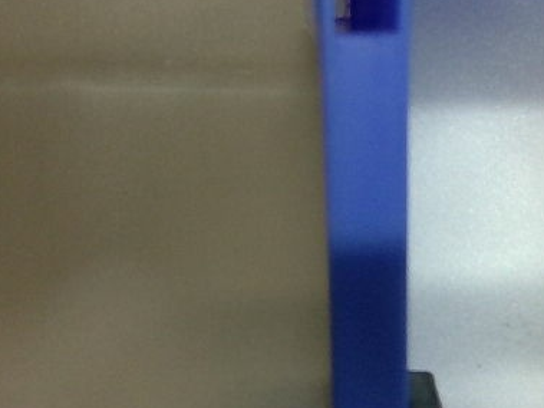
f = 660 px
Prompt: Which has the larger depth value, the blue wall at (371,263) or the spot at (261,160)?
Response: the spot at (261,160)

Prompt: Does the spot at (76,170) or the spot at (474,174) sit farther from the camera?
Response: the spot at (76,170)

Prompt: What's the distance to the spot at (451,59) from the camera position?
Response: 20.5 cm

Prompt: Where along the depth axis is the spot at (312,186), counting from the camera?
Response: 27.3 cm

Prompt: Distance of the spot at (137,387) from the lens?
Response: 29.5 cm

